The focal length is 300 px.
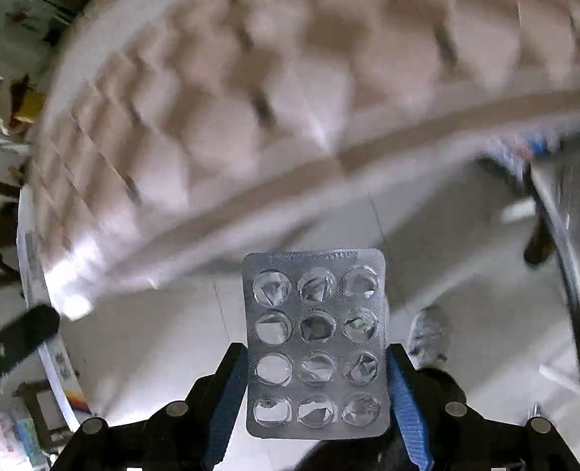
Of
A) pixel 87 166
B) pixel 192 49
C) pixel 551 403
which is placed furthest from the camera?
pixel 551 403

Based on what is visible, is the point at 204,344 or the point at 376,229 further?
the point at 204,344

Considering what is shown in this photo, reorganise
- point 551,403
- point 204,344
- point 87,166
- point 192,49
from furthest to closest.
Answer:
point 204,344 → point 551,403 → point 87,166 → point 192,49

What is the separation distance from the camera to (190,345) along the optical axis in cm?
108.5

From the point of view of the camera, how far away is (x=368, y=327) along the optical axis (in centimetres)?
11.8

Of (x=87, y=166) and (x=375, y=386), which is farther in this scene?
(x=87, y=166)

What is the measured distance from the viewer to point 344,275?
4.82 inches

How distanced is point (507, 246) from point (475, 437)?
34.51 inches

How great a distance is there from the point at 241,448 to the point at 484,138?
47.29 inches

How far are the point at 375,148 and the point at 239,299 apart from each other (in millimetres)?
900

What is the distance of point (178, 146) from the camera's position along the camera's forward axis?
0.215 m

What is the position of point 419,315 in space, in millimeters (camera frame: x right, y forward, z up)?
(351, 755, -213)

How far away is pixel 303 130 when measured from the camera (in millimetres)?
190

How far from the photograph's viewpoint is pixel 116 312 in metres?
1.293

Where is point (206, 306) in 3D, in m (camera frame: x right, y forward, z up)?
(-0.309, 1.072, -0.255)

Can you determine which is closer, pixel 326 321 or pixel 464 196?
pixel 326 321

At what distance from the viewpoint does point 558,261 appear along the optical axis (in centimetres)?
35.3

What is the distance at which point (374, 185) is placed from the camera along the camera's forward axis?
0.820 feet

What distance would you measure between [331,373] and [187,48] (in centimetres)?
28.6

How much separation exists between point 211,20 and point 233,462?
1.311m

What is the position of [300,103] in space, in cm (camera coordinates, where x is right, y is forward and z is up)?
(0.5, 18.5, 8.5)

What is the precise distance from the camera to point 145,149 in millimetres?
231
